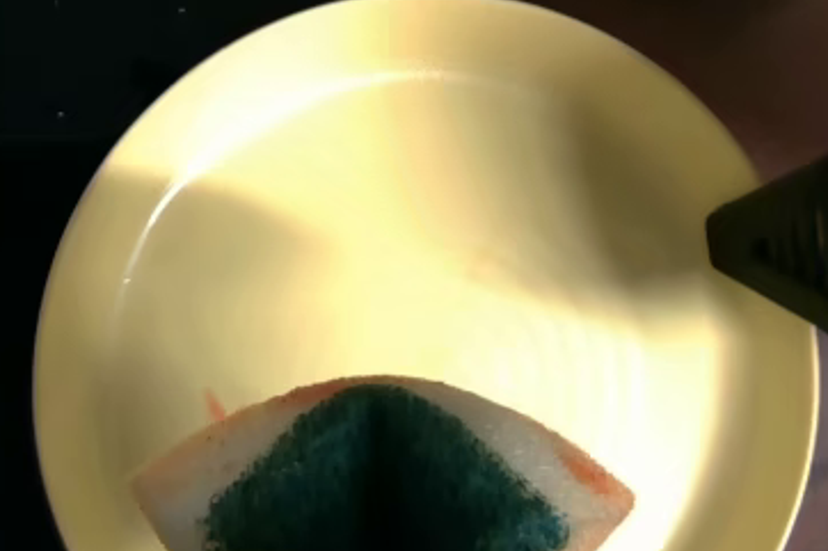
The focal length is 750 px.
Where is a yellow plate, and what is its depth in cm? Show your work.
Pixel: (403, 197)
Opposite edges: (41, 327), (815, 395)
Size in pixels = sqrt((815 - 41)^2 + (395 - 327)^2) = 777 px
True size ≈ 18.5 cm
Distance from the camera = focal length * true size / size in pixels = 750 * 18.5 / 777 = 17.9 cm
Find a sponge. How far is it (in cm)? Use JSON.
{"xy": [378, 513], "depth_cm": 7.1}
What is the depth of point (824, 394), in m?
0.284
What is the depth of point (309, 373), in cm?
18.4
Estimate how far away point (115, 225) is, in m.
0.173
